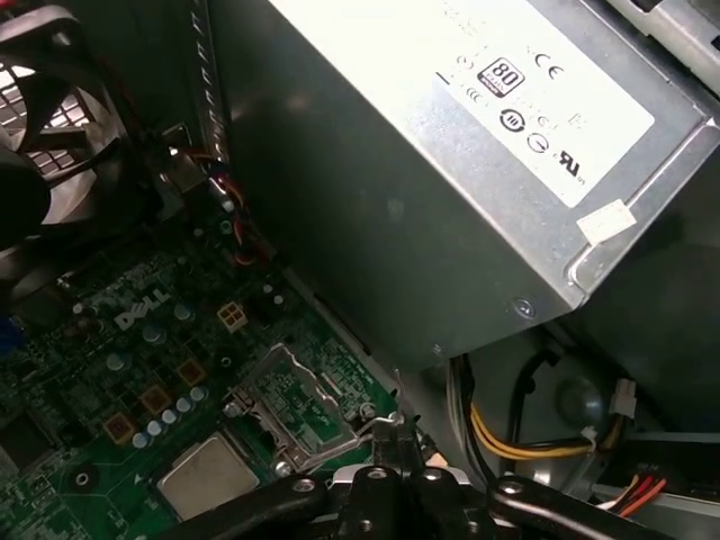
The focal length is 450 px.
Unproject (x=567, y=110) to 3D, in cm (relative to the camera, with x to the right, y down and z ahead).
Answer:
(5.3, -4.3, 11.4)

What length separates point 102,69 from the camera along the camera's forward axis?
11.2cm

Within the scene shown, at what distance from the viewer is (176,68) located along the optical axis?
0.172 metres

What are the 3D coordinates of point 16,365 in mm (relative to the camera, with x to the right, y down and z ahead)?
(-154, 40, 197)

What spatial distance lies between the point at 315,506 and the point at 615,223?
9.5 centimetres

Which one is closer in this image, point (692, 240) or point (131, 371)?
point (692, 240)

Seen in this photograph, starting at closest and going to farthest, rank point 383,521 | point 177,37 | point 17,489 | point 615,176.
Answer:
point 383,521 → point 615,176 → point 177,37 → point 17,489

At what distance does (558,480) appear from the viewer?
0.773 feet

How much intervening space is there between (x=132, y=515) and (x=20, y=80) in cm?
17.1

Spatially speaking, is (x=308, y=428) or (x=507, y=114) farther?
(x=308, y=428)

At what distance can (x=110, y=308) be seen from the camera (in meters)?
0.212

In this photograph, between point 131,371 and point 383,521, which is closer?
point 383,521

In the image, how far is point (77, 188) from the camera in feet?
0.532

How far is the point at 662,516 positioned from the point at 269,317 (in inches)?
7.92

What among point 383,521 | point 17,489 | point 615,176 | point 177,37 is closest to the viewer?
point 383,521

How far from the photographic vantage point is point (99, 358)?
8.06 inches

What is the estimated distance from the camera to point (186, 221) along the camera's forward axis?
219mm

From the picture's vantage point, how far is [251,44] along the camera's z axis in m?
0.129

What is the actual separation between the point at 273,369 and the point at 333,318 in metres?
0.040

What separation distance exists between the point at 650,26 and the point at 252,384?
0.661ft

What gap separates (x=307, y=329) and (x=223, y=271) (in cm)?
5.3

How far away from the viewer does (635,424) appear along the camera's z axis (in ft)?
0.804

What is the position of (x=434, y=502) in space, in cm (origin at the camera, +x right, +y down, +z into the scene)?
(1.7, 5.0, 9.8)
